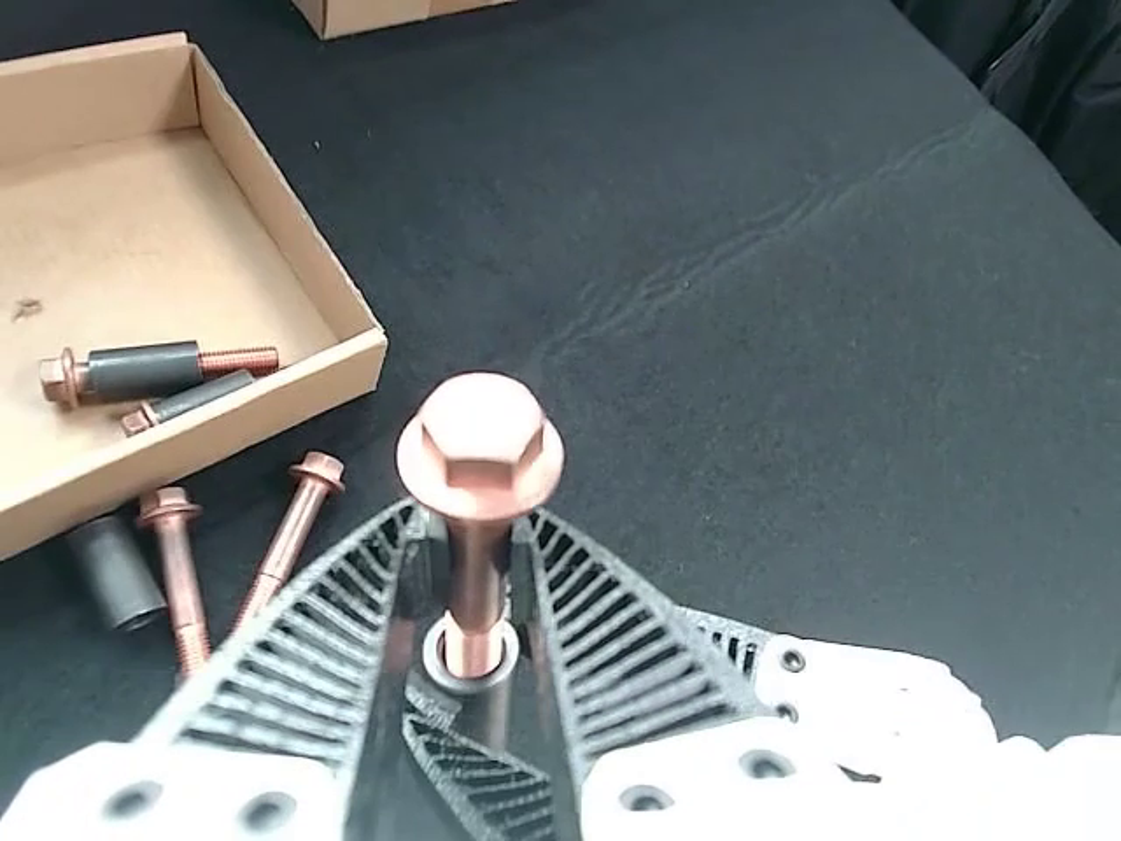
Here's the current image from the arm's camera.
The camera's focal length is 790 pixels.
Operator: Longest visible extent of the spare sleeve at (x=111, y=572)? (Unit: cm) Roughly is fine. Answer in JSON.
Robot: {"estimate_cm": 4}
Operator: Is the box at (x=160, y=230) nearer to the camera than the bolt at (x=477, y=459), or the other way round? Answer in JSON.
Robot: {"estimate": "bolt"}
